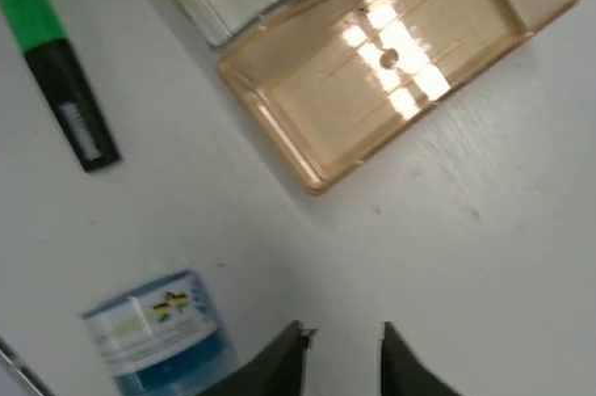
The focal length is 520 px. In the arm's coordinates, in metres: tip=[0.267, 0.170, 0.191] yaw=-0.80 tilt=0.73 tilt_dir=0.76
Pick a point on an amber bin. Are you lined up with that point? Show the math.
Amber bin: at (344, 63)
Where the gripper would land if lowered straight down: (352, 257)
Offset right in the image ≈ -0.005 m
Offset up in the image ≈ 0.116 m
Image right, in the arm's axes = (cos(yaw), sin(yaw)) = (cos(-0.80), sin(-0.80)) = (0.697, -0.717)
Image up, in the arm's axes = (-sin(yaw), cos(yaw)) = (0.717, 0.697)
Move = offset right × image right + offset up × image up = -0.005 × (0.697, -0.717) + 0.116 × (0.717, 0.697) = (0.080, 0.084) m
Goal = tip + move = (0.267, 0.170) + (0.080, 0.084) = (0.347, 0.254) m
Length of the move = √(0.080² + 0.084²) = 0.116 m
Lined up (within 0.02 m)? 0.116 ≥ 0.02, so no
